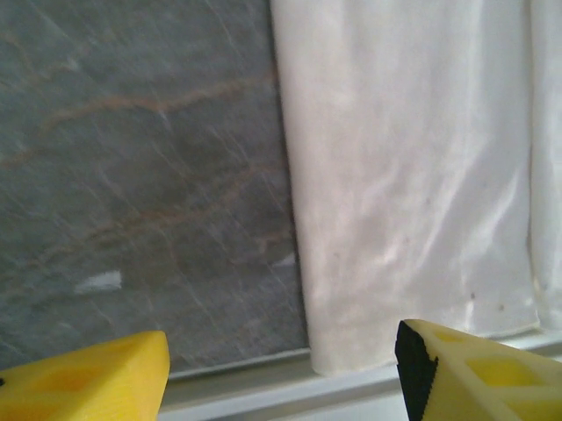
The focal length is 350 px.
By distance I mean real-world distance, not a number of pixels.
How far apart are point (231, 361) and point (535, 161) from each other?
6.70 inches

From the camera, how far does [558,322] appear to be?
0.610 feet

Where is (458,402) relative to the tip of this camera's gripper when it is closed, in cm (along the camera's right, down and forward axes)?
(3.2, 0.0, -3.1)

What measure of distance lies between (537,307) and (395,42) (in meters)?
0.158

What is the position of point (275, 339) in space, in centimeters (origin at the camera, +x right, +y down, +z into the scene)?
(-0.1, 5.7, 15.2)

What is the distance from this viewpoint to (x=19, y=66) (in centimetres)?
11.1

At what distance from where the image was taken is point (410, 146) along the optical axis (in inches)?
5.73

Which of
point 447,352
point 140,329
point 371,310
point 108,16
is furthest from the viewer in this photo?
point 371,310

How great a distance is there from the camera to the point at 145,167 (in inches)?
4.92

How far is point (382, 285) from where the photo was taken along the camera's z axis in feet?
0.517

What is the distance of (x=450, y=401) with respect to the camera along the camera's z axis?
2.59 inches

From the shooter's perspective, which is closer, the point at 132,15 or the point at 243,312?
the point at 132,15

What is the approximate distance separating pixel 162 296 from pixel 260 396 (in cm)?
6.4

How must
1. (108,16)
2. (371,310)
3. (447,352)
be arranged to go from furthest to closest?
1. (371,310)
2. (108,16)
3. (447,352)

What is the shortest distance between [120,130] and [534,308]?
8.59 inches

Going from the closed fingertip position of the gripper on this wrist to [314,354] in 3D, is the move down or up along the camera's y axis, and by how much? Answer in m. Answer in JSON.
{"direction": "down", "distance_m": 0.030}

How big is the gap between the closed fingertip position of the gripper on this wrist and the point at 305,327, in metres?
0.063

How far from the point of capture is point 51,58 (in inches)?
4.41

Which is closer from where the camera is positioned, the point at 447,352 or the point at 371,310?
the point at 447,352

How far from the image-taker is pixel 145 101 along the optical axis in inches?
4.76

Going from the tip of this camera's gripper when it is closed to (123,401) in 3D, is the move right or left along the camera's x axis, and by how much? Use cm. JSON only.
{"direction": "left", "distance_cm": 3.2}

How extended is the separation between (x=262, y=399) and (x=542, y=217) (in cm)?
16.3

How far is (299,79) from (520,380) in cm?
11.2

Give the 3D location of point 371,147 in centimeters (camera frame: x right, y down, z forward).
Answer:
(3.9, -2.6, 14.1)

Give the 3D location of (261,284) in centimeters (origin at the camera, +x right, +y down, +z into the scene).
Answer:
(-0.6, 3.1, 14.5)

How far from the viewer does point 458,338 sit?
7.8cm
